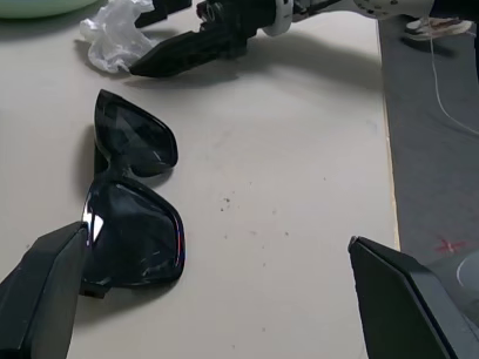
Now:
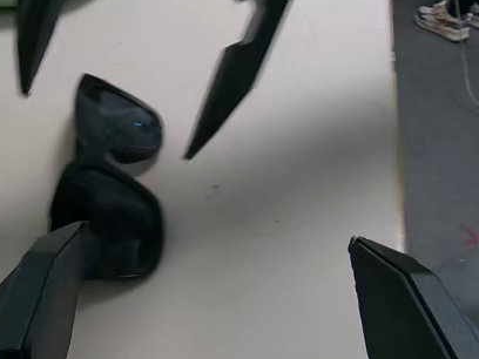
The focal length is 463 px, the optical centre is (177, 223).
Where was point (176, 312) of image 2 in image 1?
[199, 318]
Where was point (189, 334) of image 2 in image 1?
[212, 338]
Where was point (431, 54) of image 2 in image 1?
[404, 66]
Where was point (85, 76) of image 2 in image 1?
[101, 92]
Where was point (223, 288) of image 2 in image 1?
[240, 295]
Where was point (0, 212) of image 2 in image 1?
[26, 223]
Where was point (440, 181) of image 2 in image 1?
[413, 189]
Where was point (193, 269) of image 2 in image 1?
[211, 277]
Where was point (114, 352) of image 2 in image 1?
[144, 355]
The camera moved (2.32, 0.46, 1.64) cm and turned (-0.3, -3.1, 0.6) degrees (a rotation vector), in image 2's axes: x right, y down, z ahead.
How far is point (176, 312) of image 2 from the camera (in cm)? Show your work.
Same point in image 1: (199, 318)
Lens distortion: small
With the camera's turn undone = (199, 318) rotated by (0.3, 3.1, -0.6) degrees = (225, 315)
Disparity in x = 225 − 176 = 49 px
Pixels from centre = 225 − 177 = 48 px
Depth = (focal length × move right − pixels from centre × move ahead) / disparity = (463 × 2.32 − 48 × 1.64) / 49 = (1074.16 − 78.72) / 49 = 995.44 / 49 = 20.3 cm
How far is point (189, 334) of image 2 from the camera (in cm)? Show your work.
Same point in image 1: (212, 338)
Lens distortion: small
With the camera's turn undone = (212, 338) rotated by (0.3, 3.1, -0.6) degrees = (238, 336)
Disparity in x = 238 − 189 = 49 px
Pixels from centre = 238 − 177 = 61 px
Depth = (focal length × move right − pixels from centre × move ahead) / disparity = (463 × 2.32 − 61 × 1.64) / 49 = (1074.16 − 100.04) / 49 = 974.12 / 49 = 19.9 cm
